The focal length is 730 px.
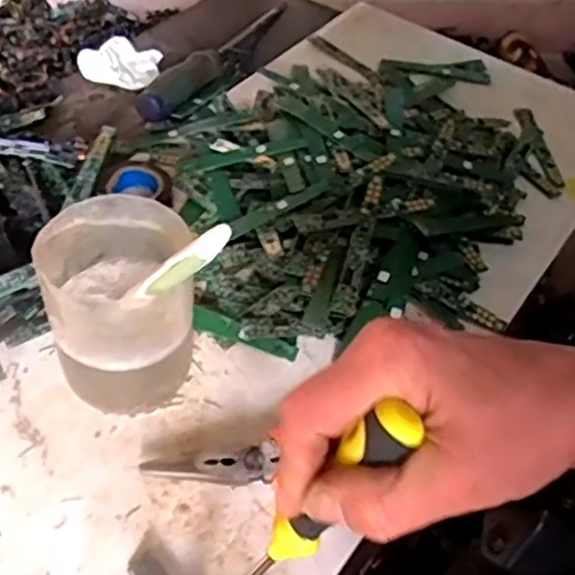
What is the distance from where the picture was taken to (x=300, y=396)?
0.27 metres

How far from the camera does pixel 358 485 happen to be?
25.5cm

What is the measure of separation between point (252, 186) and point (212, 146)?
5.4 centimetres

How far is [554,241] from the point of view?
53.1 cm

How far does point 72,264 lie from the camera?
0.40 meters

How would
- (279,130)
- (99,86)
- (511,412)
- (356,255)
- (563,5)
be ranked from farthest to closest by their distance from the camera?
(563,5) > (99,86) > (279,130) > (356,255) > (511,412)

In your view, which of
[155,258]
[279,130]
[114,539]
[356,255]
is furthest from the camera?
[279,130]

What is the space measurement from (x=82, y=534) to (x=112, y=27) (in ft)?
3.66

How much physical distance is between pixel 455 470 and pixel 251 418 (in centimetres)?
17.6

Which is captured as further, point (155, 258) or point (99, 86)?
point (99, 86)

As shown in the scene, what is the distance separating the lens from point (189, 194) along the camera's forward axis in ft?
1.69

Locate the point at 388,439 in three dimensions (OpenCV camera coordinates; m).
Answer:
(0.035, 0.052, 0.257)

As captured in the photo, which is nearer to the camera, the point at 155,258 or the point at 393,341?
the point at 393,341

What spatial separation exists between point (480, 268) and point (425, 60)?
263 mm

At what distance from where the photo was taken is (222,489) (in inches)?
14.98

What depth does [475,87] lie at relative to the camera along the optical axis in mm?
641

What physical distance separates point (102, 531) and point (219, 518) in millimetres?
58

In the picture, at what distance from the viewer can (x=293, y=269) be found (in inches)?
18.25

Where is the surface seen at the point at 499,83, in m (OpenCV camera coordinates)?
(0.187, -0.181, 0.648)

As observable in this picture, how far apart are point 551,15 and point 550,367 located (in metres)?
1.13

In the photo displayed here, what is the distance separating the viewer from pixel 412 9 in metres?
1.29

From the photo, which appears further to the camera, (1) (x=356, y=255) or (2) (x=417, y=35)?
(2) (x=417, y=35)

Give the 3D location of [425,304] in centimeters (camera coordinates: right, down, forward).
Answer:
(8.9, 1.1, 47.7)
